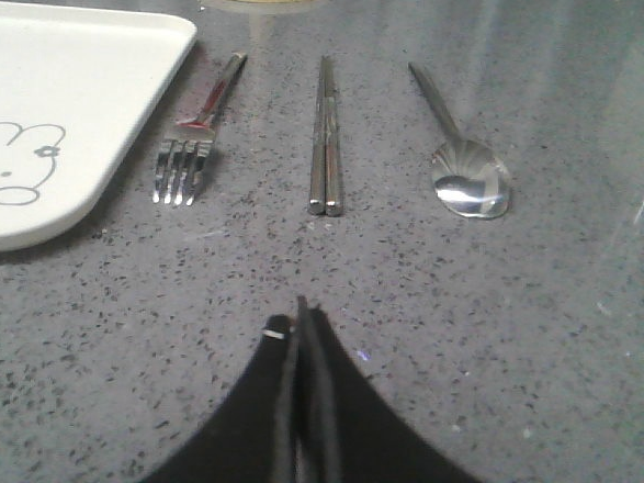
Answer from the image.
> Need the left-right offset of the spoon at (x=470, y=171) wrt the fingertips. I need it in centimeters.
right by 8 cm
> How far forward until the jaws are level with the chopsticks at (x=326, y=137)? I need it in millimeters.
approximately 184 mm
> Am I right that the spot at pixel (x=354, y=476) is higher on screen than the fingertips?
no
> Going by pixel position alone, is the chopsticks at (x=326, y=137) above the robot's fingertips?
yes
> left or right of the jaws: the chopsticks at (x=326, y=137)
right
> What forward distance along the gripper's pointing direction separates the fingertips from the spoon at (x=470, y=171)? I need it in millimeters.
approximately 159 mm
